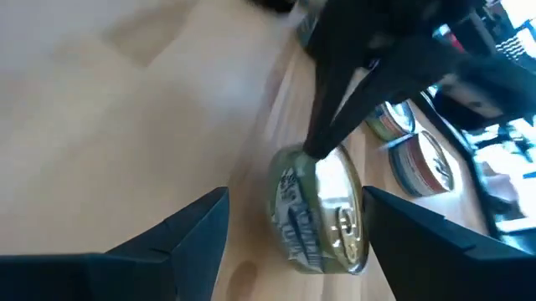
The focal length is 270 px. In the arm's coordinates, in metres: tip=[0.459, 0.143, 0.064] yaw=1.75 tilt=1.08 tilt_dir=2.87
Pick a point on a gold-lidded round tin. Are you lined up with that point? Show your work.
Gold-lidded round tin: pixel (315, 186)
Where the gripper would land if it went straight down: (211, 235)
Error right in the image ≈ 0.021 m
Error up in the image ≈ 0.015 m
Image right, in the arm's axes = (cos(yaw), sin(yaw)) = (cos(1.75), sin(1.75)) = (-0.178, 0.984)
Image up, in the arm's axes = (-sin(yaw), cos(yaw)) = (-0.984, -0.178)
Move = error right · image right + error up · image up = 0.021 · (-0.178, 0.984) + 0.015 · (-0.984, -0.178) = (-0.018, 0.018) m
Target = tip + move = (0.459, 0.143) + (-0.018, 0.018) = (0.441, 0.161) m
Length of the move = √((-0.018)² + 0.018²) = 0.025 m
Lined up (within 0.02 m)? 0.025 ≥ 0.02, so no
